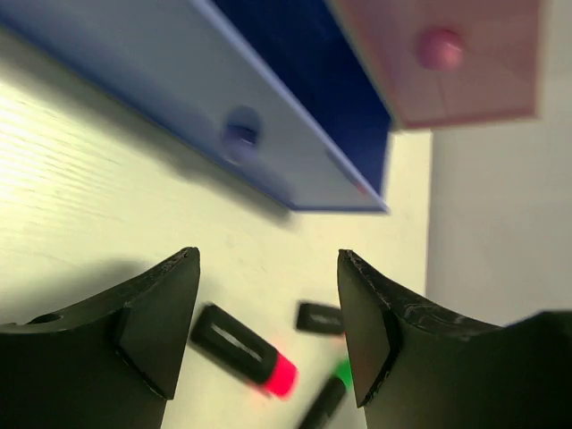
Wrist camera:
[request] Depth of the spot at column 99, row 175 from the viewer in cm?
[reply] ~15.4 cm
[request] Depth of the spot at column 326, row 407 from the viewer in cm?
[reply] ~31.1 cm
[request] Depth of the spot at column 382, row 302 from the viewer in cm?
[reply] ~8.8 cm
